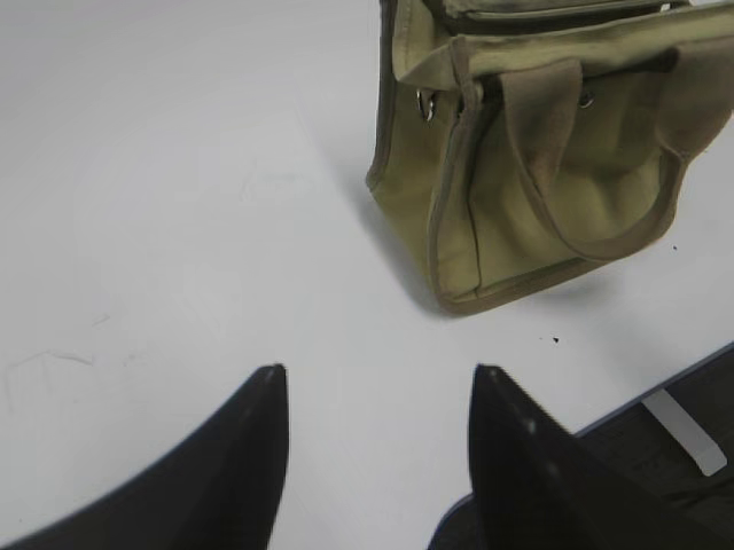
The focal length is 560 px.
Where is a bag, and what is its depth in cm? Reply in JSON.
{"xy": [544, 125], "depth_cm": 29.0}
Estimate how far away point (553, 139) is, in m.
0.30
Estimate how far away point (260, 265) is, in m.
0.42
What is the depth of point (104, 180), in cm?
47.8
